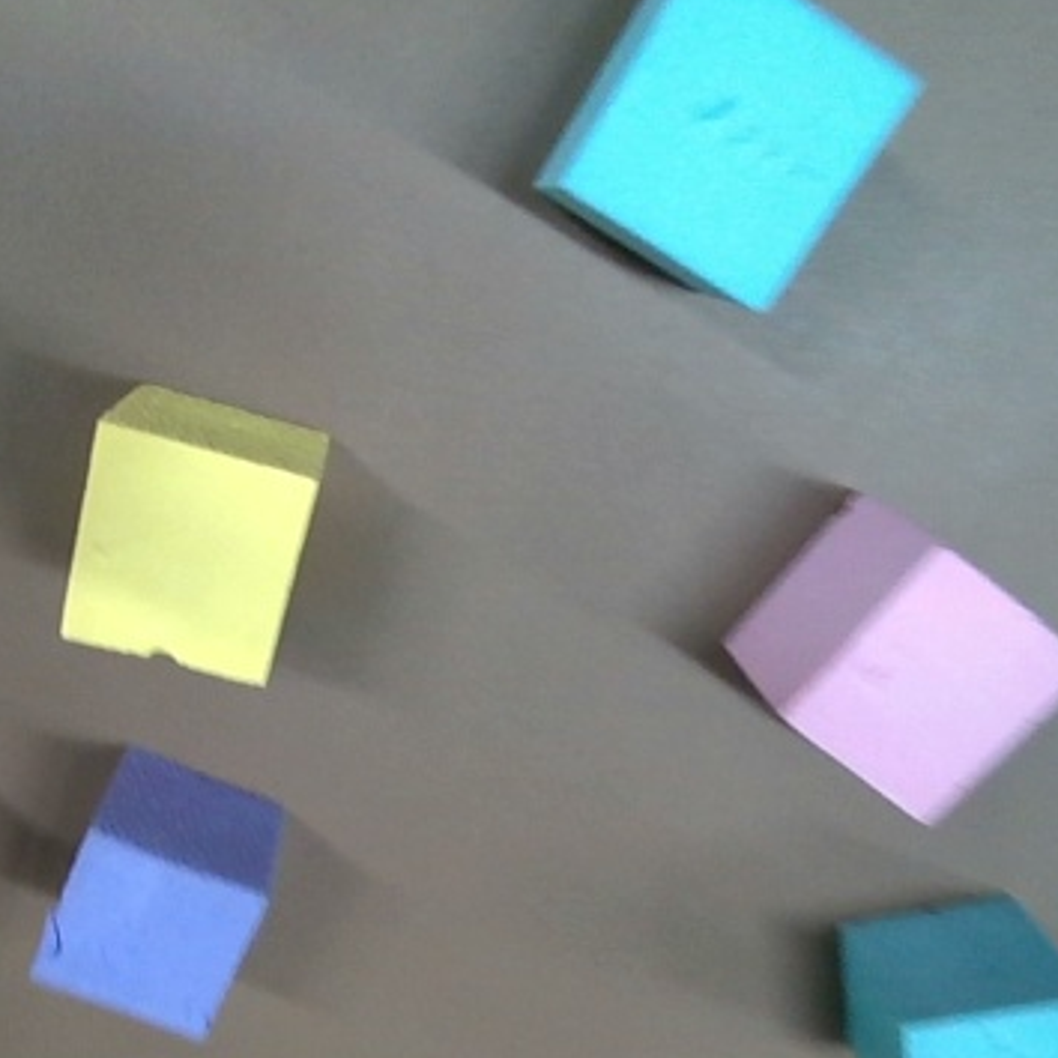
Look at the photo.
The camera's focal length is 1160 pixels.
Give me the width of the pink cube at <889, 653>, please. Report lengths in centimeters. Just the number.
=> 8.2
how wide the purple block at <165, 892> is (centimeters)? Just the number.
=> 5.9
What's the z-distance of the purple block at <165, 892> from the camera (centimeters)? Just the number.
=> 35.5
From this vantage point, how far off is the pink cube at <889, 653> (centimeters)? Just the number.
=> 31.5
